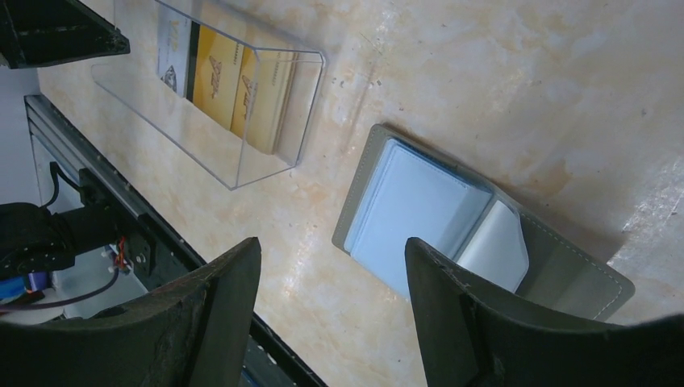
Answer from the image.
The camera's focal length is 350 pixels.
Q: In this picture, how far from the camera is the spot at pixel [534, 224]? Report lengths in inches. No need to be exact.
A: 7 in
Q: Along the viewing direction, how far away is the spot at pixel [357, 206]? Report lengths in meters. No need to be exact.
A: 0.25 m
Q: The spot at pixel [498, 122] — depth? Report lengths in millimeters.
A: 186 mm
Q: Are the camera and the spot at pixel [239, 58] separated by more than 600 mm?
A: no
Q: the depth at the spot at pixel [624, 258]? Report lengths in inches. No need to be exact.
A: 7 in
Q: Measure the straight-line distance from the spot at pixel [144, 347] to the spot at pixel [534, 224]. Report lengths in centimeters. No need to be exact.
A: 18 cm
